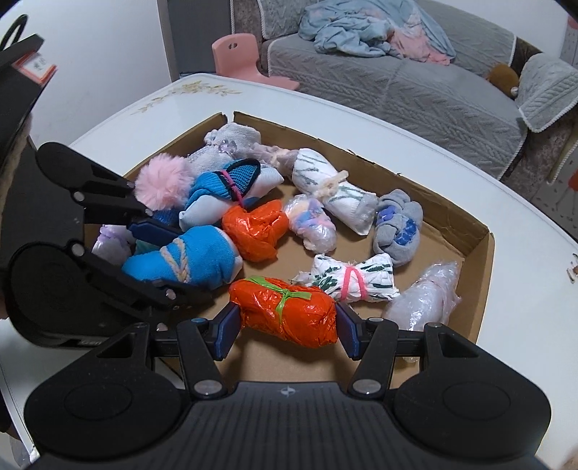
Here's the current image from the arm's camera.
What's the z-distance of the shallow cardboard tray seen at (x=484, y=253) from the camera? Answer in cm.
17.1

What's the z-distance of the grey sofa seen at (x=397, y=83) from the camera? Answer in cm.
79.1

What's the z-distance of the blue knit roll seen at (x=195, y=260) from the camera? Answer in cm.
17.1

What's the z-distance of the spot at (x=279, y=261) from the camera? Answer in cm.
21.6

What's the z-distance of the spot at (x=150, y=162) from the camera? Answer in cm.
21.5

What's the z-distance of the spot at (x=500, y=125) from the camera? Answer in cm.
64.6

